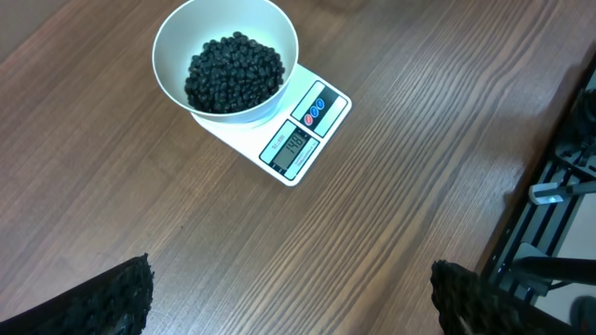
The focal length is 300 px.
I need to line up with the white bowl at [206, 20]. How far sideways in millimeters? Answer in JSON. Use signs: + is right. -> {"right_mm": -121}
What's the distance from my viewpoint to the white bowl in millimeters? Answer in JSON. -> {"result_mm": 387}
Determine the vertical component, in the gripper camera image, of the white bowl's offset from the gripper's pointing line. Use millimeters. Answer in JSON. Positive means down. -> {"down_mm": -73}
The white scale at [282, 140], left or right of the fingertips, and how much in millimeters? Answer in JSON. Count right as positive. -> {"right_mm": -23}
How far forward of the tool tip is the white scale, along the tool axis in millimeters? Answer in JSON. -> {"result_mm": 308}
